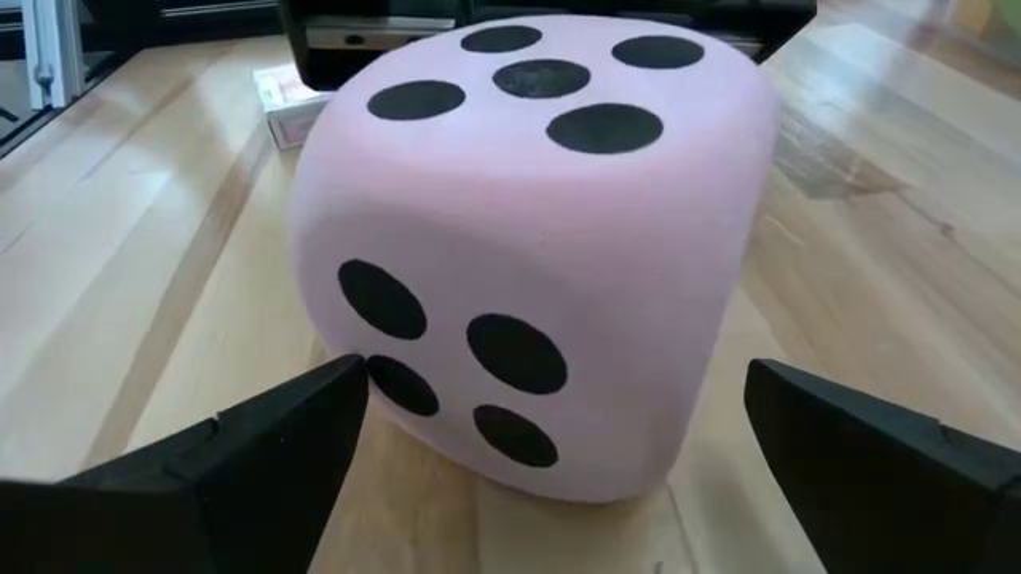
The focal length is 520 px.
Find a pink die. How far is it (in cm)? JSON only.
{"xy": [530, 180], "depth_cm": 7.1}
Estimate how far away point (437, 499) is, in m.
0.118
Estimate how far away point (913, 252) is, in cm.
16.9
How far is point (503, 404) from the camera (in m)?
0.095
